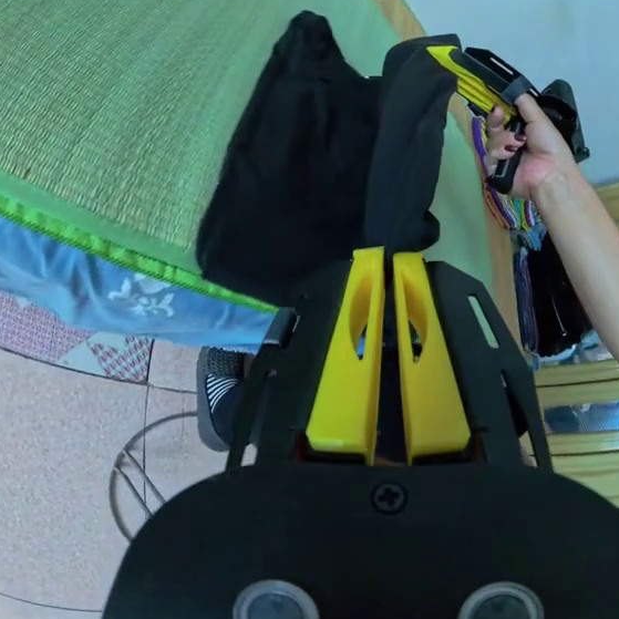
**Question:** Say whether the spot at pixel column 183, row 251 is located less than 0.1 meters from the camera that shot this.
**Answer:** no

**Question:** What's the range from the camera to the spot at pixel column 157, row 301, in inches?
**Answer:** 11.3 inches

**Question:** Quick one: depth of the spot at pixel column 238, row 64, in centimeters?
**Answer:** 31.7 centimeters

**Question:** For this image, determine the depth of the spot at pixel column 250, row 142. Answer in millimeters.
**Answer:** 296 millimeters

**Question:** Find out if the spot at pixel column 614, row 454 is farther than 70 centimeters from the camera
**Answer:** yes

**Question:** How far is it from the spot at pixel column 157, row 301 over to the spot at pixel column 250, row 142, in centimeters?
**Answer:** 18.4 centimeters

